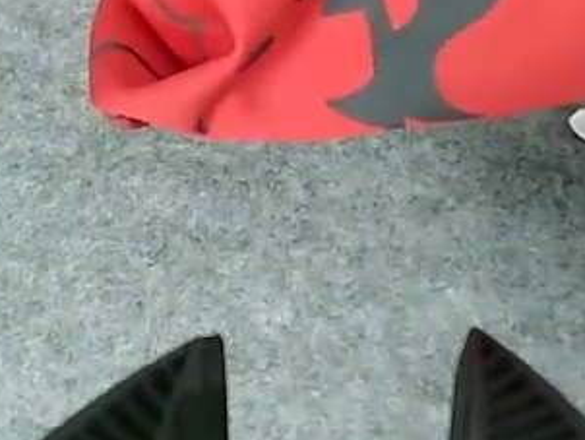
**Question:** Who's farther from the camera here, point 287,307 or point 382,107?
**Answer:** point 287,307

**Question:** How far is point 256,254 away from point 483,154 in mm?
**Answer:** 64 mm

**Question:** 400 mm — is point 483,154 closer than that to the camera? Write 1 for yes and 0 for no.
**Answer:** 1

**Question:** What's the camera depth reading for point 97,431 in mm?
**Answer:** 107 mm

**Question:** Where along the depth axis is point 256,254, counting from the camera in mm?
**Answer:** 233 mm

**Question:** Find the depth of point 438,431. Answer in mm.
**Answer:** 226 mm

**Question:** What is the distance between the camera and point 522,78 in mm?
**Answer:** 175 mm

